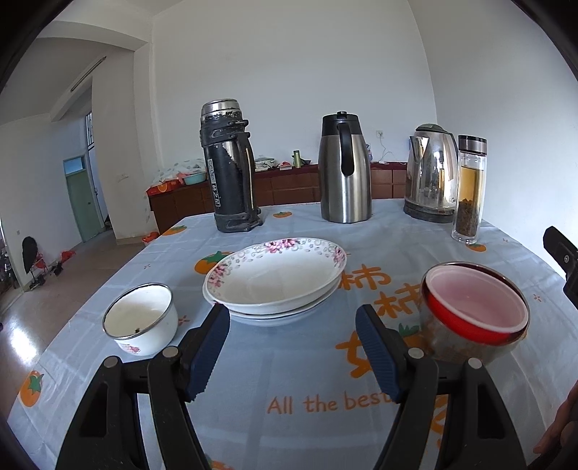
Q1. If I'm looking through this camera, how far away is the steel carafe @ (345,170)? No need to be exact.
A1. Approximately 42 centimeters.

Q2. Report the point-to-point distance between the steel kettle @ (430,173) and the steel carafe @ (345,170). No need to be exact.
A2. Approximately 23 centimeters.

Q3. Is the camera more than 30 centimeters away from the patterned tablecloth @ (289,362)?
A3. No.

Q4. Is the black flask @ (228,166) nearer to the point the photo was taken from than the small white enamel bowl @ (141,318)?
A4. No.

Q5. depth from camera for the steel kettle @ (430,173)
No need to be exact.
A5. Approximately 44 centimeters.

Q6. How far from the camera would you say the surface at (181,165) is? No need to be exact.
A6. Approximately 233 centimeters.

